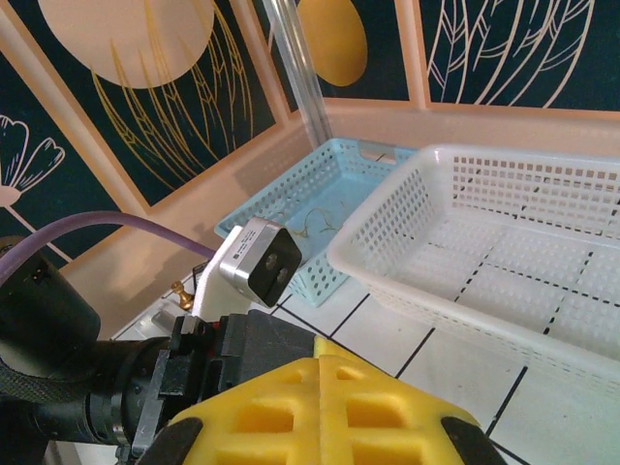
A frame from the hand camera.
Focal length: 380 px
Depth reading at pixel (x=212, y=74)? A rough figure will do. 68 cm
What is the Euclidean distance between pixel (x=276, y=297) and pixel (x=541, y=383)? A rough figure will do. 29 cm
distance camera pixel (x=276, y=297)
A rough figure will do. 23 cm
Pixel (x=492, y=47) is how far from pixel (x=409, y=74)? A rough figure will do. 15 cm
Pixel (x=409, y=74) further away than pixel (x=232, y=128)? no
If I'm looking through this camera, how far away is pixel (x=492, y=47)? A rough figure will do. 52 cm
